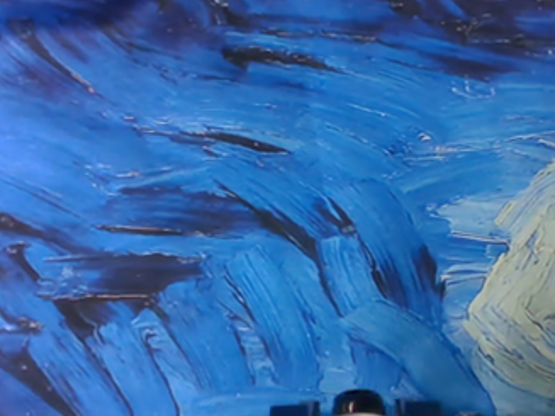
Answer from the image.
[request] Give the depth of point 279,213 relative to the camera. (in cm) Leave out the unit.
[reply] 41.6
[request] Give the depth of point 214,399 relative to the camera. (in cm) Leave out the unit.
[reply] 41.4
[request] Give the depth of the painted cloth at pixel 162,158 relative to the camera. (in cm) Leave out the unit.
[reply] 42.2
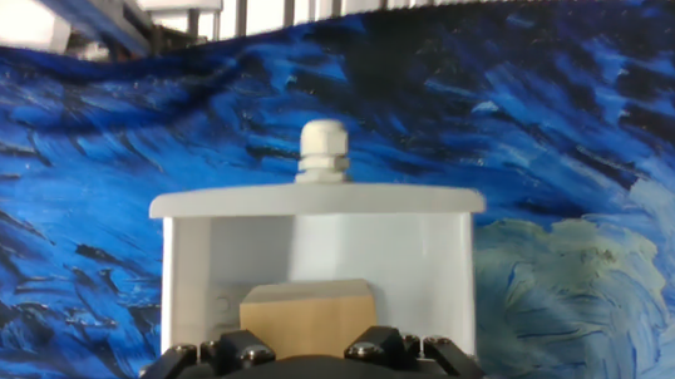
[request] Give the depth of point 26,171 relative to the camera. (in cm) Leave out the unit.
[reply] 45.0
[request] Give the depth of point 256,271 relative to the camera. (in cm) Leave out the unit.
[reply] 35.3
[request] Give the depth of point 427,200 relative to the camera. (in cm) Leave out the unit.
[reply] 27.9
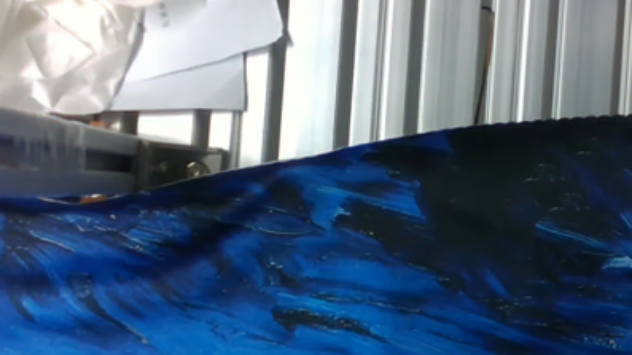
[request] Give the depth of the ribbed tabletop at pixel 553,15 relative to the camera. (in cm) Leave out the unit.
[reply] 40.6
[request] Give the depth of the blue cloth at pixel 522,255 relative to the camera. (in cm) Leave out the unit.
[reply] 40.0
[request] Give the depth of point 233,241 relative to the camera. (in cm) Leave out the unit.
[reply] 40.9
